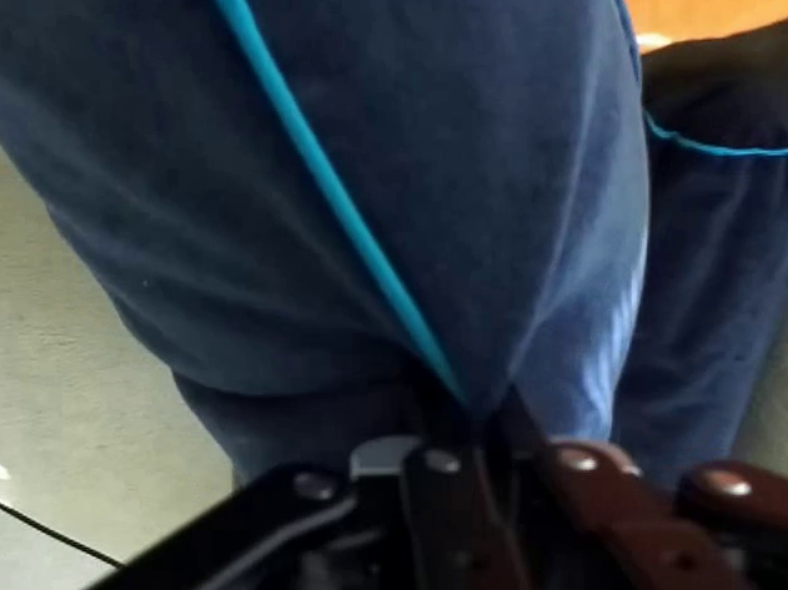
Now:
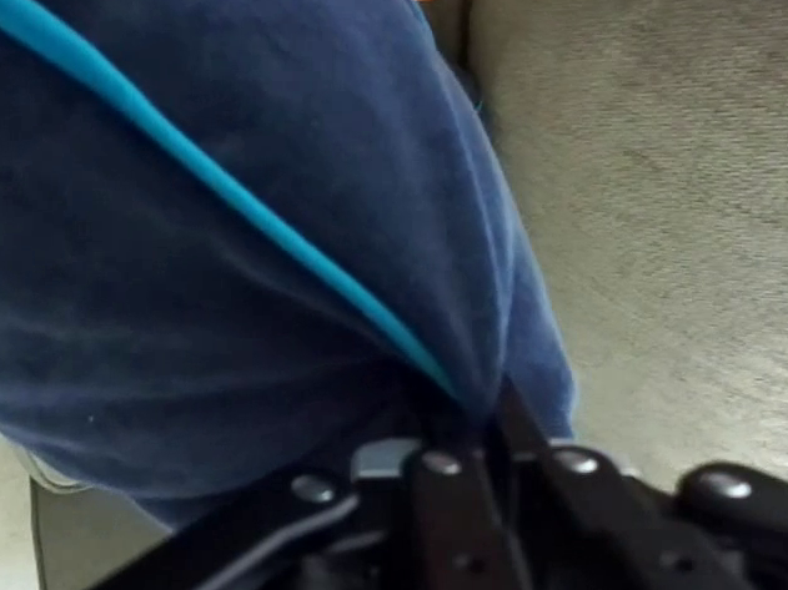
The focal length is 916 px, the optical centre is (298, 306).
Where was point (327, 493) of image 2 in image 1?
on the gripper
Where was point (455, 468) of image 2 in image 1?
on the gripper
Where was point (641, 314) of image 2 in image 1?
out of view
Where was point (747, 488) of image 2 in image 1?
on the gripper
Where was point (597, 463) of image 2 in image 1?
on the gripper
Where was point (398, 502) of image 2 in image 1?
on the gripper
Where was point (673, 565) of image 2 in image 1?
on the gripper
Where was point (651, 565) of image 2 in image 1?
on the gripper
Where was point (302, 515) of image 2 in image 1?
on the gripper
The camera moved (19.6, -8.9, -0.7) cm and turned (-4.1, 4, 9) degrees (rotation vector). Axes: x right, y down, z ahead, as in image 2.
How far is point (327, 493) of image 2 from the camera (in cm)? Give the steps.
Match in image 1: it moves with the camera, so can't triangulate
Depth ~ 11.9 cm
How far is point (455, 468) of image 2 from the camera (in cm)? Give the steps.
Match in image 1: it moves with the camera, so can't triangulate
Depth ~ 12.6 cm
